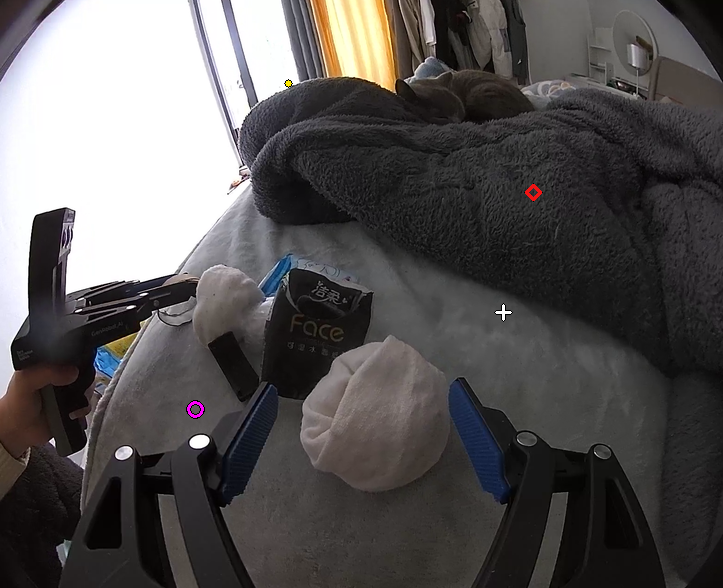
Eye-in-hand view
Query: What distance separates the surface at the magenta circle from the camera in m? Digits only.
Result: 0.160
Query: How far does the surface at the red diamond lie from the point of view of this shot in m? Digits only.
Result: 0.182
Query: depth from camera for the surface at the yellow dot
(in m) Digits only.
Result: 1.733
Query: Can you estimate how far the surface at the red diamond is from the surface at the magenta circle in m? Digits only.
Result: 0.293
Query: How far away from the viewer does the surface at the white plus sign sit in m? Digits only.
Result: 0.197
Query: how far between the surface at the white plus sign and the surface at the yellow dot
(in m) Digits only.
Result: 2.357
